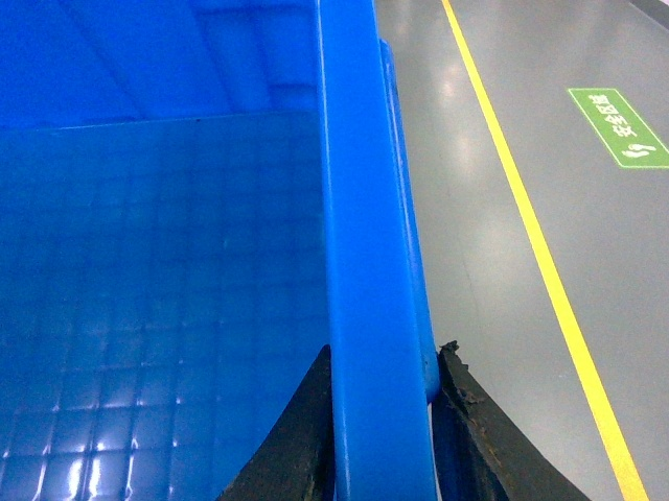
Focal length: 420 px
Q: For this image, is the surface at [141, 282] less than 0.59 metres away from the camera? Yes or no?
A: yes
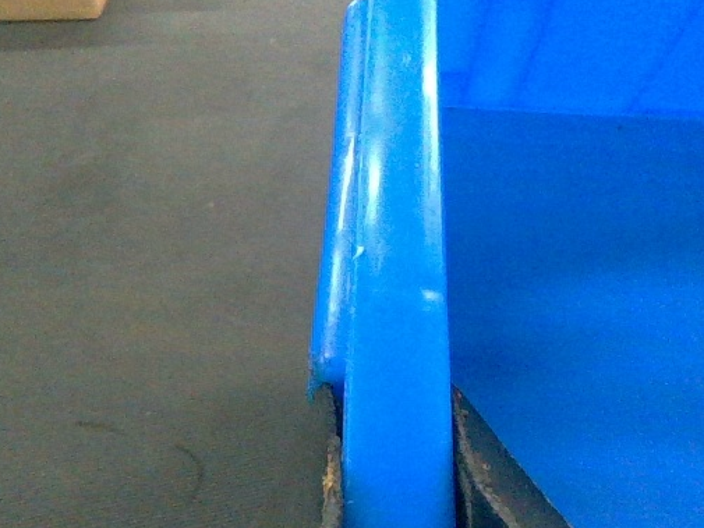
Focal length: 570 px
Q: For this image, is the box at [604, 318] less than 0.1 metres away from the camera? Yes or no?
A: no
